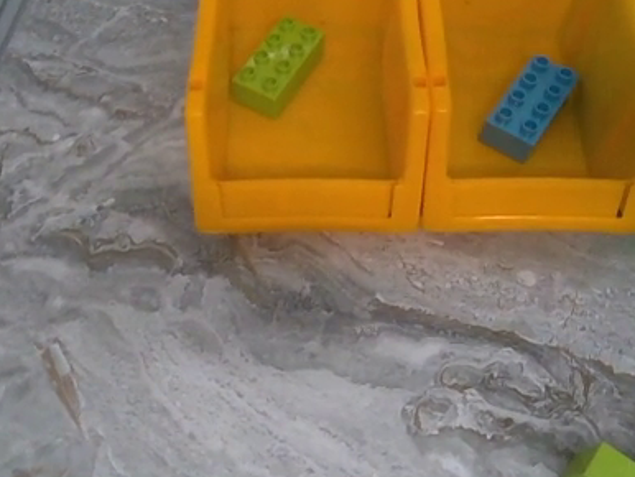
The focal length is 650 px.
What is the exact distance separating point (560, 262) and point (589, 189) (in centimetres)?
4.9

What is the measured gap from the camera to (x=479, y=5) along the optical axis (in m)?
0.436

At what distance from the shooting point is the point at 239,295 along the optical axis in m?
0.360

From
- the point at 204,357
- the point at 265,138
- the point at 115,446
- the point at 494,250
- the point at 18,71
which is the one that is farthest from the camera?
the point at 18,71

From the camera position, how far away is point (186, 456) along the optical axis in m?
0.318

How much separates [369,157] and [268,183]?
8.8 cm

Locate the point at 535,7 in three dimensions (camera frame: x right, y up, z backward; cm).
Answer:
(14.0, 14.8, -43.6)

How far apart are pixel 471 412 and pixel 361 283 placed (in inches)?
3.55

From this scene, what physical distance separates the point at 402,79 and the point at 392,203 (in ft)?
0.223

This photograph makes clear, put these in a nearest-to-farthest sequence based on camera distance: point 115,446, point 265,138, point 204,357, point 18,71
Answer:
1. point 115,446
2. point 204,357
3. point 265,138
4. point 18,71

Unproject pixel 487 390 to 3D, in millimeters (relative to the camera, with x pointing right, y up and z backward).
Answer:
(89, -80, -340)

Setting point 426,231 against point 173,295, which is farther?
point 426,231

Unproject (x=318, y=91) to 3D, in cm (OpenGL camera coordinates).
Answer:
(0.0, 9.5, -42.6)

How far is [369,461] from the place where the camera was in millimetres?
320

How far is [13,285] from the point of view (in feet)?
1.175

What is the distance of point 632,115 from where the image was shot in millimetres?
357

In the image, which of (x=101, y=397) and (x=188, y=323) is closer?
(x=101, y=397)

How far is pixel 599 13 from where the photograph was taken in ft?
1.299

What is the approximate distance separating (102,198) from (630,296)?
0.310 meters

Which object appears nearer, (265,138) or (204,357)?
(204,357)

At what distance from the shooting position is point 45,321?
349 millimetres

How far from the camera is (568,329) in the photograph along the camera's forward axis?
1.174 feet

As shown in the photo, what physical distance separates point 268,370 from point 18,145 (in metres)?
0.220
